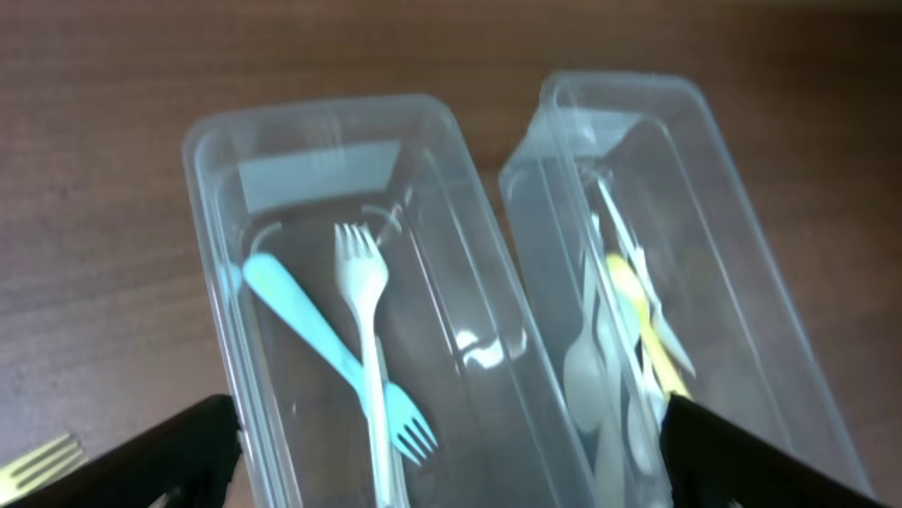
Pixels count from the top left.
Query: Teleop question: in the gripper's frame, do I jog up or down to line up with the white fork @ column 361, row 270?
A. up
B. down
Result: B.
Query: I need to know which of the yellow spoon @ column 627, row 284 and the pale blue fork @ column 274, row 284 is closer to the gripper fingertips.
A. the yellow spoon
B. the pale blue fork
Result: B.
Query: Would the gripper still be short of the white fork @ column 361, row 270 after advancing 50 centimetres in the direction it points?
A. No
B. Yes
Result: A.
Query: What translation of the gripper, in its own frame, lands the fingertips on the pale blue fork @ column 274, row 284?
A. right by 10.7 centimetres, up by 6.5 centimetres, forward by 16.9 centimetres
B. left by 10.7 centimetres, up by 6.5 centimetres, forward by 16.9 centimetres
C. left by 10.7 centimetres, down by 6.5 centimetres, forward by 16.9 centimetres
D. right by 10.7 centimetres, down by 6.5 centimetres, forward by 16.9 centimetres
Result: C.
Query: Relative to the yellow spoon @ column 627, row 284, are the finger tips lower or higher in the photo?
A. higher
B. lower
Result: B.
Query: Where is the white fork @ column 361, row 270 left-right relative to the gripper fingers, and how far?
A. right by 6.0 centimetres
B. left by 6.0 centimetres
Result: B.
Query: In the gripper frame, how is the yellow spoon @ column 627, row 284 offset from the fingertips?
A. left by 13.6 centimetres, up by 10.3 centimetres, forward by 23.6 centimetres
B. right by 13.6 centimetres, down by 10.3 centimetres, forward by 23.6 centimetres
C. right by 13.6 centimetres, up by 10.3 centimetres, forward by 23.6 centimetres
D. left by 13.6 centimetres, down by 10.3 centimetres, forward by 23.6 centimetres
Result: B.
